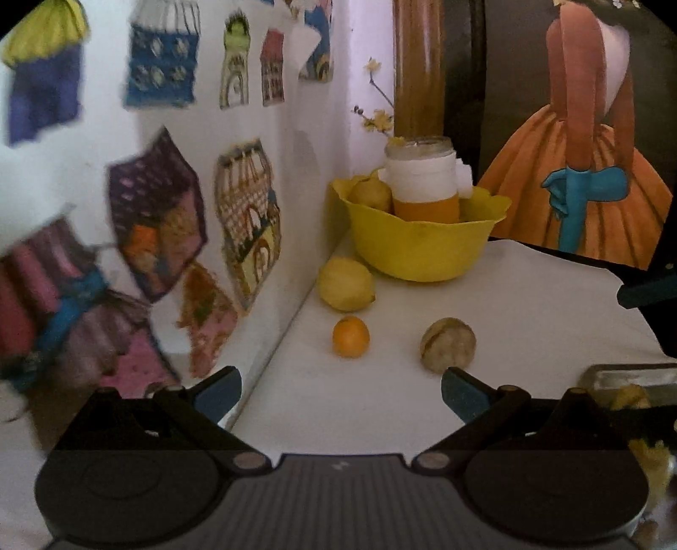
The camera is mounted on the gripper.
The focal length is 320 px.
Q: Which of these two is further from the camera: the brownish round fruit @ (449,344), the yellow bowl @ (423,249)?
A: the yellow bowl
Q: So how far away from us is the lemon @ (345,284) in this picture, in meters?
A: 0.306 m
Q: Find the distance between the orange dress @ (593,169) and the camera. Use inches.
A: 20.1 in
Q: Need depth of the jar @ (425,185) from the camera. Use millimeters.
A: 315 mm
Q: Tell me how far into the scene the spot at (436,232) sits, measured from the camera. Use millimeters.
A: 293 mm
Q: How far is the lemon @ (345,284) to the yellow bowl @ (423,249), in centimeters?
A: 8.9 cm
